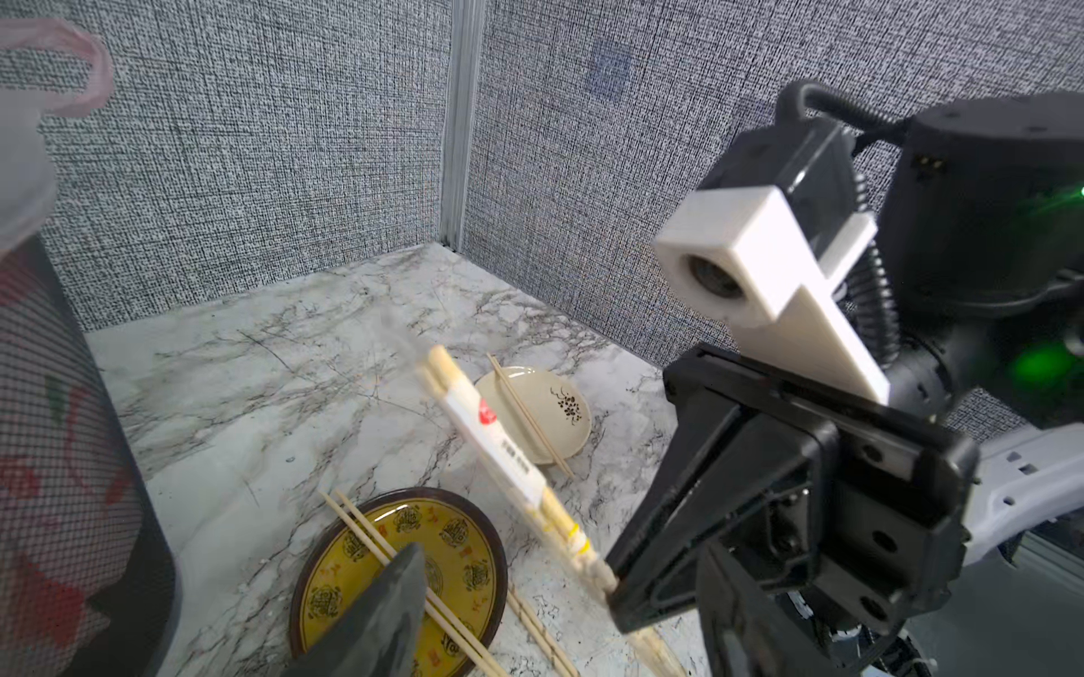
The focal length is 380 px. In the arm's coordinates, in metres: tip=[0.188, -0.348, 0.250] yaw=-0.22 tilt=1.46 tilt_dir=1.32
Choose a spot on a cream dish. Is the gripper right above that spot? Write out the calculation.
Cream dish: pixel (564, 434)
Where the gripper would land: below the image
Error right in the image ≈ 0.072 m
Error up in the image ≈ 0.270 m
Image right, in the arm's axes = (cos(yaw), sin(yaw)) = (cos(-0.22), sin(-0.22)) = (0.976, -0.218)
Image up, in the arm's axes = (-sin(yaw), cos(yaw)) = (0.218, 0.976)
Move = error right · image right + error up · image up = 0.072 · (0.976, -0.218) + 0.270 · (0.218, 0.976) = (0.129, 0.248) m
Target = tip + move = (0.188, -0.348) + (0.129, 0.248) = (0.317, -0.100) m
Length of the move = √(0.129² + 0.248²) = 0.280 m
Lined up (within 0.02 m)? 0.280 ≥ 0.02, so no
